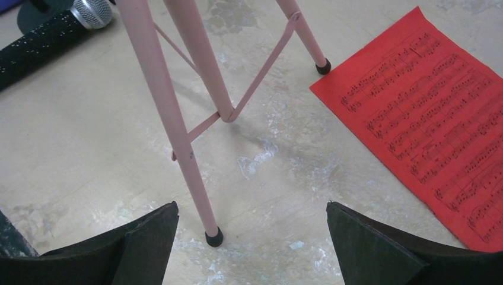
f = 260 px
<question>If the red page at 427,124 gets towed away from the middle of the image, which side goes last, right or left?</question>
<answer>left</answer>
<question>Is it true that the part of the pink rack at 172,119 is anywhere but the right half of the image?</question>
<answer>yes</answer>
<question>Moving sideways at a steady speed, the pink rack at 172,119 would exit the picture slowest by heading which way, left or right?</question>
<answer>right</answer>
